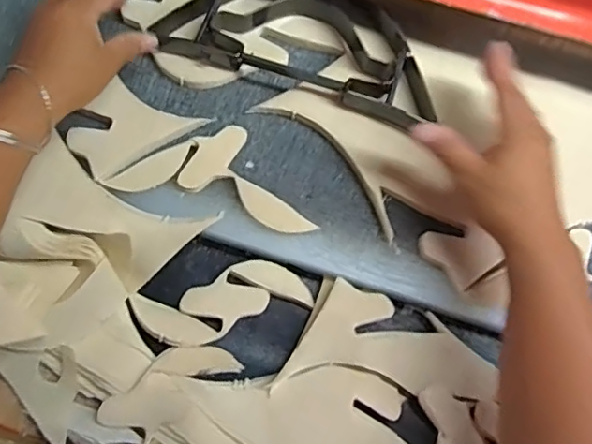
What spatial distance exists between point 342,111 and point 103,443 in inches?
13.20

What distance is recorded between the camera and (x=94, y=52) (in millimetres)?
408

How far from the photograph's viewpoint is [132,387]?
44.8cm

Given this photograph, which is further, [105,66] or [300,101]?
[300,101]

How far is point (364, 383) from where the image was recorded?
18.80 inches

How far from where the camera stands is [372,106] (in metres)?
0.495

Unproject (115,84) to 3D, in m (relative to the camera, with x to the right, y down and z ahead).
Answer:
(-0.165, -0.125, 0.492)

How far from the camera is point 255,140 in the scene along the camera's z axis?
1.664 ft

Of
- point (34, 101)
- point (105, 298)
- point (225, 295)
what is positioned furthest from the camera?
point (225, 295)

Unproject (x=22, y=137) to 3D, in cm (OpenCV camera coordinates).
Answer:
(-19.4, -6.0, 38.1)

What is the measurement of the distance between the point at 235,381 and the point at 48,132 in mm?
249

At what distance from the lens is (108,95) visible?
0.486 m

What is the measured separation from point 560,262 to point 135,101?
358mm

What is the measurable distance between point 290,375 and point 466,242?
18.8 centimetres

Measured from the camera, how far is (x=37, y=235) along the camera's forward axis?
0.439m

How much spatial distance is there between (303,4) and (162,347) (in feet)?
1.095

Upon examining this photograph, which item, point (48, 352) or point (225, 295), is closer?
point (48, 352)

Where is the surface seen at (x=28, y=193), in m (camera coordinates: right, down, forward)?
(-0.224, -0.024, 0.454)

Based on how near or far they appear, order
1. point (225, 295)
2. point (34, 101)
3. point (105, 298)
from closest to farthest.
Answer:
point (34, 101) < point (105, 298) < point (225, 295)

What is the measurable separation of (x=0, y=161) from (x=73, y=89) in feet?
0.247

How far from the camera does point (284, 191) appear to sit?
1.651ft

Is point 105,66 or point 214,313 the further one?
point 214,313

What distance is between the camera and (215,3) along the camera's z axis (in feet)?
1.601
